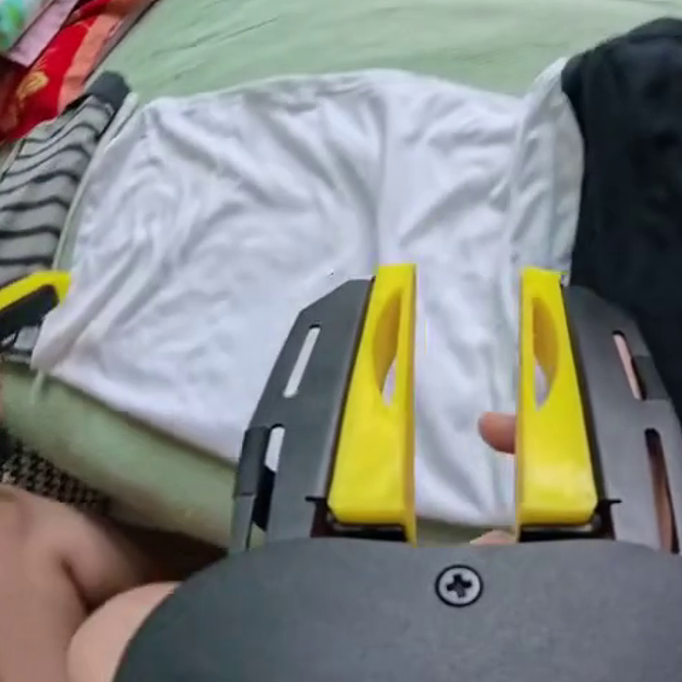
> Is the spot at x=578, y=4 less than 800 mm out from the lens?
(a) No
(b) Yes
b
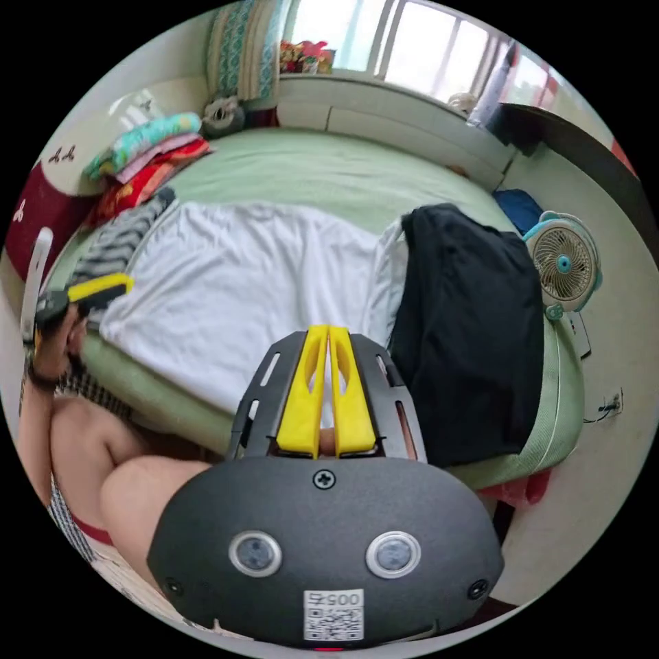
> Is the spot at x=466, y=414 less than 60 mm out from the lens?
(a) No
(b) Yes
a
